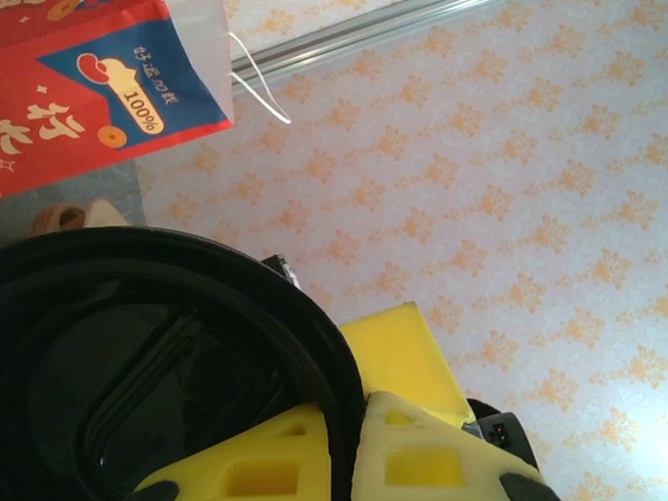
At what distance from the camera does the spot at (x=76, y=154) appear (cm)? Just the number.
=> 37.3
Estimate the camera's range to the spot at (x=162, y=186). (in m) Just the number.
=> 0.815
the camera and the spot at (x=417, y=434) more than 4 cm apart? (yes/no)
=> Yes.
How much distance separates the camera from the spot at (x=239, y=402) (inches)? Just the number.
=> 4.0
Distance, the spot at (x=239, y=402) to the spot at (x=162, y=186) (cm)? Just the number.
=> 77.9
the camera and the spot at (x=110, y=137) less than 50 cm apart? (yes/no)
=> Yes.
